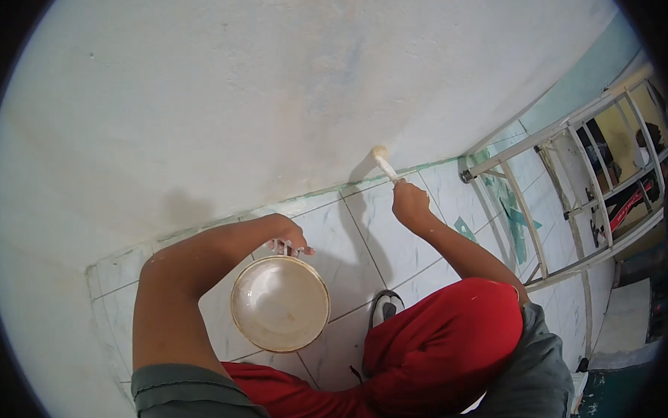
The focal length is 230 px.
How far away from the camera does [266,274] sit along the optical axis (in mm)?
547

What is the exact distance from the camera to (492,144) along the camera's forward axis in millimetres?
937

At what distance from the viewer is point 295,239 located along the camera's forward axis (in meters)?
0.417

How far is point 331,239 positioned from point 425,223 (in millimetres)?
291

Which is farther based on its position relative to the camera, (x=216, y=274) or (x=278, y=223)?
(x=278, y=223)

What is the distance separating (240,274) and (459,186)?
2.573 ft

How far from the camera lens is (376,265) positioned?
24.27 inches

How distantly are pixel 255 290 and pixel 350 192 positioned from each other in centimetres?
38.7

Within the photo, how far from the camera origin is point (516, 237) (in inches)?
30.08

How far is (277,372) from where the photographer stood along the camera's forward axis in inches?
7.96

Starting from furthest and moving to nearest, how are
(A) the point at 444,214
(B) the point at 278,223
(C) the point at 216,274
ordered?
(A) the point at 444,214
(B) the point at 278,223
(C) the point at 216,274

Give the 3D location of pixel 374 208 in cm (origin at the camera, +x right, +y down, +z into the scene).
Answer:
(12.1, -0.2, 67.9)

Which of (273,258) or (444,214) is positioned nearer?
(273,258)

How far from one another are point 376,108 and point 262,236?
0.957 ft

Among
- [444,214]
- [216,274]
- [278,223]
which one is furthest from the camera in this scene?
[444,214]

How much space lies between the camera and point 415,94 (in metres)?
0.362

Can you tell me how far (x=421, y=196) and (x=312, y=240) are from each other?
1.007 feet

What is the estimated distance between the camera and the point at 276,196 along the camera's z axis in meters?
0.587

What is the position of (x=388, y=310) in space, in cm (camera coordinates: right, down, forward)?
(13.9, 26.0, 53.4)

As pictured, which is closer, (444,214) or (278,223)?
(278,223)

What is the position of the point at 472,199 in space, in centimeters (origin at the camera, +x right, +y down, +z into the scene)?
(53.5, -4.0, 76.7)

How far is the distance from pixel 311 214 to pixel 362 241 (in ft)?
0.533

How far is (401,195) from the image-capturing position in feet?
1.453
